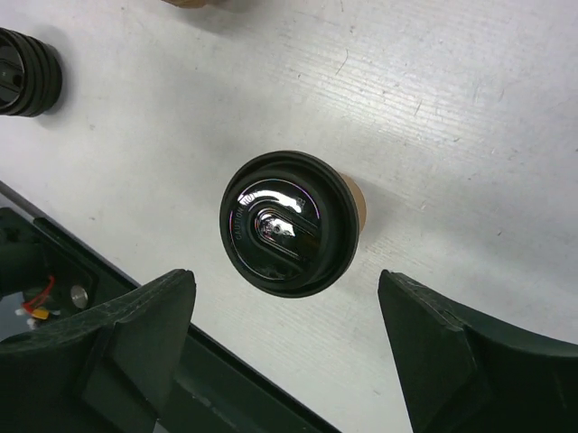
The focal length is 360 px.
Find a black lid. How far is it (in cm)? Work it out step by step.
Location: (290, 221)
Endpoints: (289, 152), (289, 296)
Apparent span = 296 - 152 = 144 px
Physical span ≈ 8.4 cm
Depth = focal length * physical span / apparent span = 360 * 8.4 / 144 = 21.0 cm
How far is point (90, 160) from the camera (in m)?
0.412
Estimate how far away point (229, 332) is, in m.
0.360
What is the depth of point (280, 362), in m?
0.339
